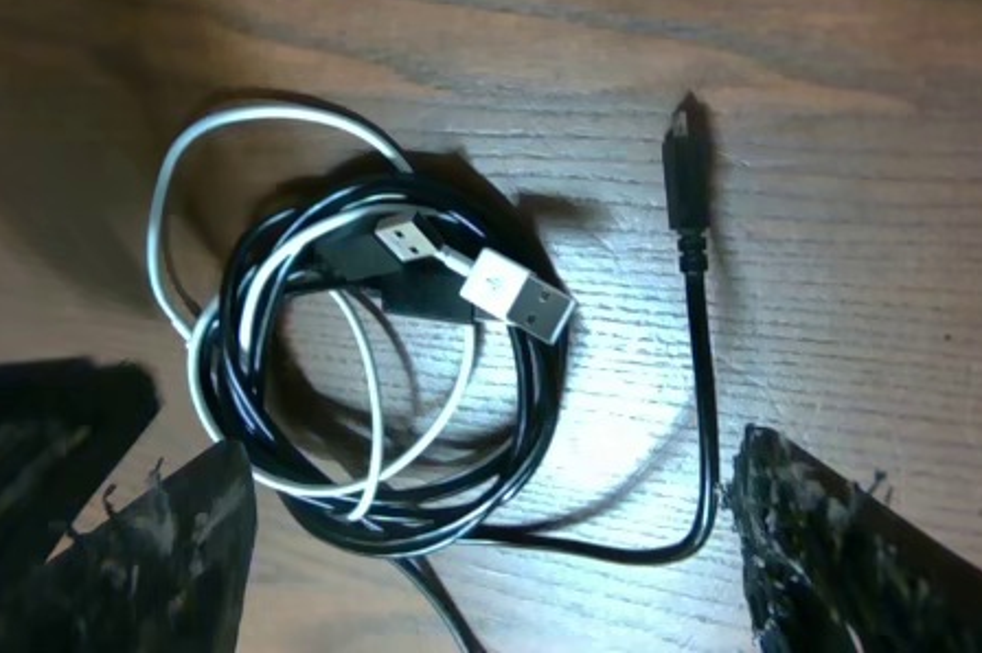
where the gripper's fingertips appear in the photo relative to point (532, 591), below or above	above
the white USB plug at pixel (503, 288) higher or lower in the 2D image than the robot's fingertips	higher
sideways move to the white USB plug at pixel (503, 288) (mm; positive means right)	5
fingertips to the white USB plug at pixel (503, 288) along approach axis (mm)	80
